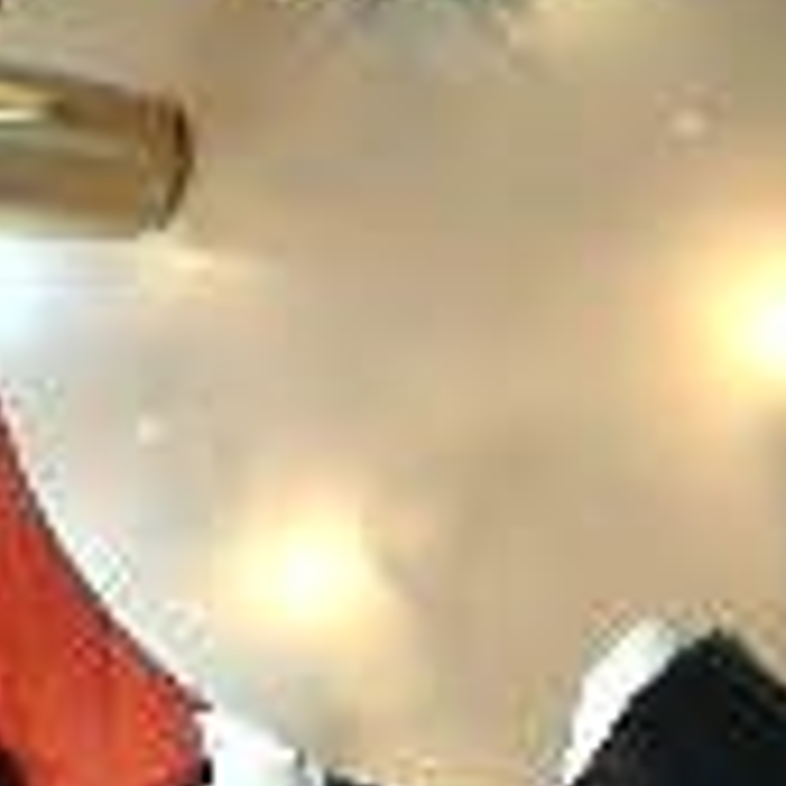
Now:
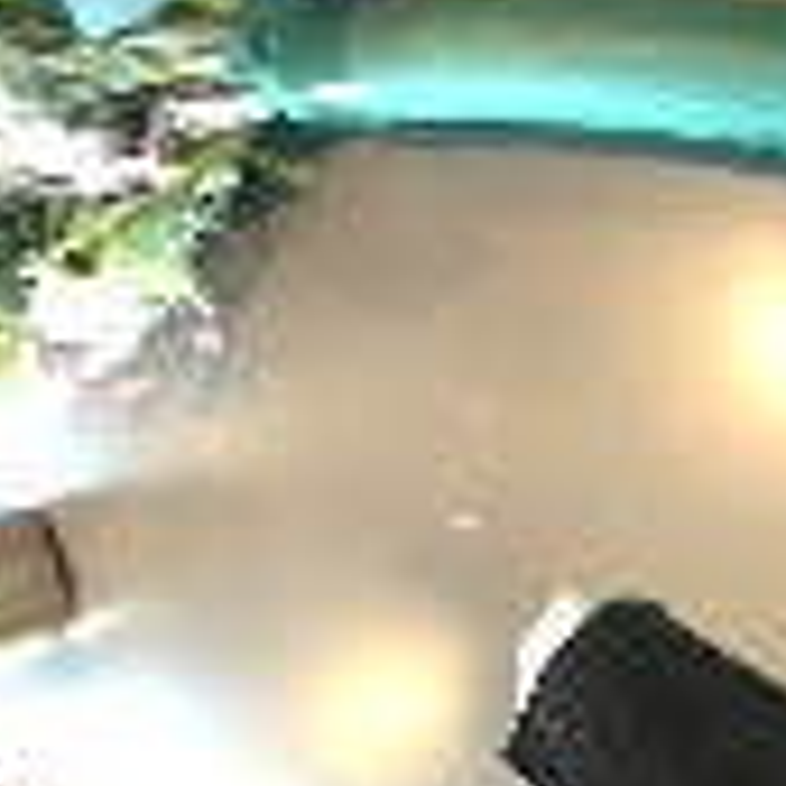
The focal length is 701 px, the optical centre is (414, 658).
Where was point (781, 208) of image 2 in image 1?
out of view
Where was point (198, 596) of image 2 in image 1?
[359, 174]
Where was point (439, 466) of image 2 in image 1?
[672, 83]
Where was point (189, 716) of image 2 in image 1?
[287, 302]
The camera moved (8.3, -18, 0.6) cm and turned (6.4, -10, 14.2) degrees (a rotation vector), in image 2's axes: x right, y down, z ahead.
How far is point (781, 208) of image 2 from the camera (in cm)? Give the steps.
In image 1: out of view, so can't triangulate
Estimated depth: about 14.7 cm
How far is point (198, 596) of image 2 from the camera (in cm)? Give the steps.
In image 1: (359, 174)
Lens distortion: too large to triangulate
Estimated depth: about 35.2 cm
